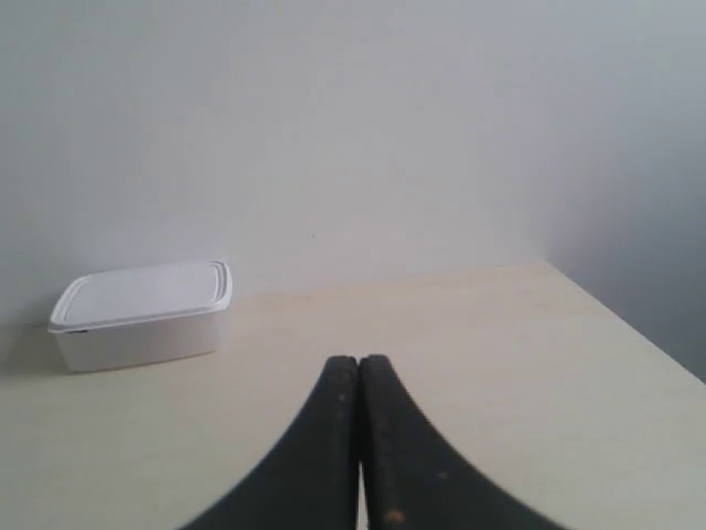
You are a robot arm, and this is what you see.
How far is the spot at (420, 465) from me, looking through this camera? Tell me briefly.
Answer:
Looking through the camera, the spot at (420, 465) is about 75 mm away.
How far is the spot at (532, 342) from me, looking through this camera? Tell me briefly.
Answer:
Looking through the camera, the spot at (532, 342) is about 618 mm away.
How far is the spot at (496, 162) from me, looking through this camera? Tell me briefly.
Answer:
Looking through the camera, the spot at (496, 162) is about 720 mm away.
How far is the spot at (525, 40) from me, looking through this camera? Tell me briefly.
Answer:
Looking through the camera, the spot at (525, 40) is about 656 mm away.
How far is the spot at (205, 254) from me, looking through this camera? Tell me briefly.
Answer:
Looking through the camera, the spot at (205, 254) is about 699 mm away.
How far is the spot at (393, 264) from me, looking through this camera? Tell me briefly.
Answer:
Looking through the camera, the spot at (393, 264) is about 759 mm away.
